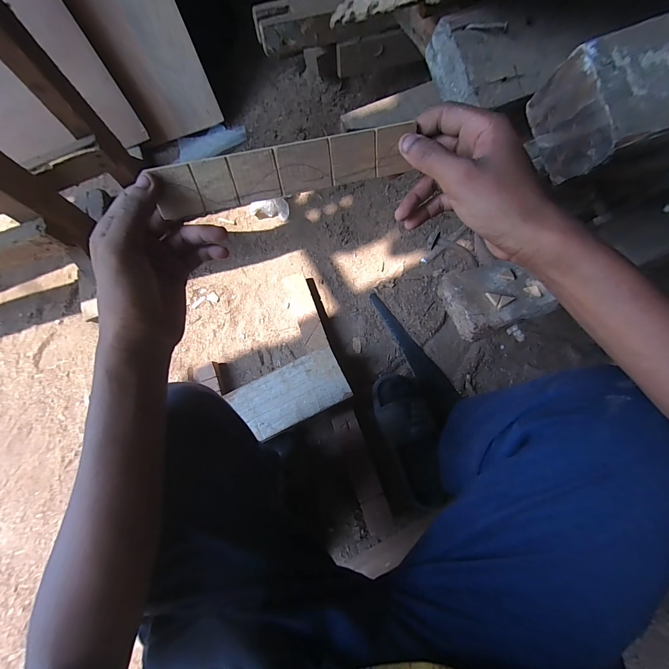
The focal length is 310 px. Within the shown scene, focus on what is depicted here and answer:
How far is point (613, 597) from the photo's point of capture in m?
0.239

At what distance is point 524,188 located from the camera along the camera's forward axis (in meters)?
0.194

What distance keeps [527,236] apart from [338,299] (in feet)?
1.868

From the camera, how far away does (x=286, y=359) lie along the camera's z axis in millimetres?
715

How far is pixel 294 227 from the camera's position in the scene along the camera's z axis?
81.8 centimetres

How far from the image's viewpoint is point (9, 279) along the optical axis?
0.810 meters

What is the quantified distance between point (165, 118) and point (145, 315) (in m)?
0.928

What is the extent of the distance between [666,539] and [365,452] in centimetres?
44.7

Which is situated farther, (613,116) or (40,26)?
(40,26)

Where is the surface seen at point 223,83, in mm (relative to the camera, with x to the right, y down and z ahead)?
(-315, -709, 878)

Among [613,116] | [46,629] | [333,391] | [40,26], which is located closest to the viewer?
[46,629]

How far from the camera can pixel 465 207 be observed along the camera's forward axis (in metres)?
0.207

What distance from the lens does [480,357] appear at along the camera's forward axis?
2.272 ft

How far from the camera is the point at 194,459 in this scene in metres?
0.307

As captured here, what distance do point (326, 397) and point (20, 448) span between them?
2.252 feet

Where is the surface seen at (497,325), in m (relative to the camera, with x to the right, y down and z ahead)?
(0.240, -0.014, 0.457)

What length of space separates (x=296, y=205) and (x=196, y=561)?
780mm

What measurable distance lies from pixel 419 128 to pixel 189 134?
937 mm

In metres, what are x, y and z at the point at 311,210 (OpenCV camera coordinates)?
(-0.061, -0.332, 0.828)

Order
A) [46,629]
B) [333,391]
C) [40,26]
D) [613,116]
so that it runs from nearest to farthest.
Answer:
1. [46,629]
2. [613,116]
3. [333,391]
4. [40,26]

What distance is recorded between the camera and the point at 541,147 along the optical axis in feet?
1.109

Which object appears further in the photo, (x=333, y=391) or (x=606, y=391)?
(x=333, y=391)

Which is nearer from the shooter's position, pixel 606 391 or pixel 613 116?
pixel 606 391
